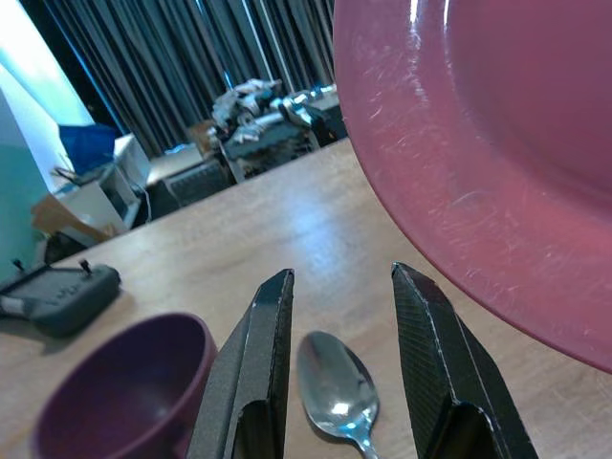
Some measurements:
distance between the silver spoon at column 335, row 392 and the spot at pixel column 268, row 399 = 16.0 cm
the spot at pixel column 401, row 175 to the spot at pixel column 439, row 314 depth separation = 4.4 cm
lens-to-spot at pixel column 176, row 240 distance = 50.8 cm
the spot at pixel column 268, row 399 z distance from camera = 6.5 cm
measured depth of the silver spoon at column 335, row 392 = 21.1 cm
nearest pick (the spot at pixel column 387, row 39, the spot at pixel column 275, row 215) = the spot at pixel column 387, row 39
